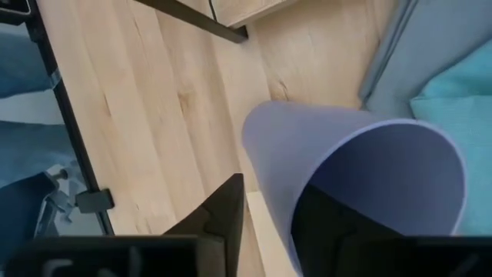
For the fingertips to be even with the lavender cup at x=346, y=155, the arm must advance 42 mm.
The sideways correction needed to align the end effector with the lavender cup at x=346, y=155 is 51 mm to the right.
